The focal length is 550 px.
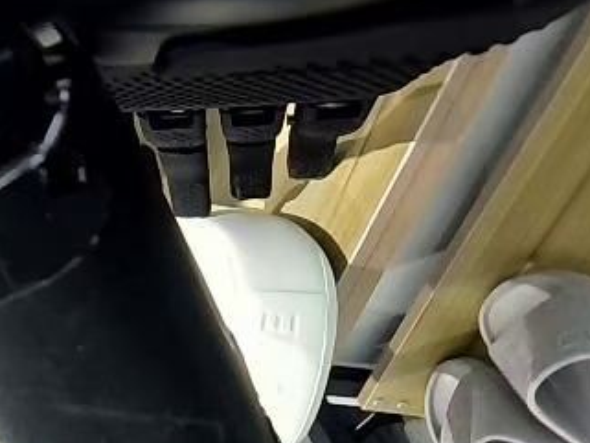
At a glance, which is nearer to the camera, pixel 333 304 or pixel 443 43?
pixel 443 43

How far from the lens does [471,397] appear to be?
44.3 cm

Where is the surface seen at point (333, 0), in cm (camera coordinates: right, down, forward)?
(0.3, -2.0, 5.4)

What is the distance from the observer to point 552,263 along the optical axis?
17.40 inches

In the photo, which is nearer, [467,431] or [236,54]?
[236,54]

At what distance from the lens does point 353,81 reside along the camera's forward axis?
2.82 inches

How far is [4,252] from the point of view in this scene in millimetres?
50

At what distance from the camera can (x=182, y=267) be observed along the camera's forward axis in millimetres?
65

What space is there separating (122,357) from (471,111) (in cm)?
13.4

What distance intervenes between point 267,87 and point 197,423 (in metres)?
0.043

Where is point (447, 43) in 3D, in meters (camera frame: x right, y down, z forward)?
(0.016, -0.019, 0.064)

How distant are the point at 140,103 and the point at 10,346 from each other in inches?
1.33

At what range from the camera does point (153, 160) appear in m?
0.066

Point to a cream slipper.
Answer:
[271, 311]

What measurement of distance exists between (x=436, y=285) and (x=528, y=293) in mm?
59

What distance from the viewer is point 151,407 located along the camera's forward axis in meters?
0.063

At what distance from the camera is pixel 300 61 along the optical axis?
0.064m
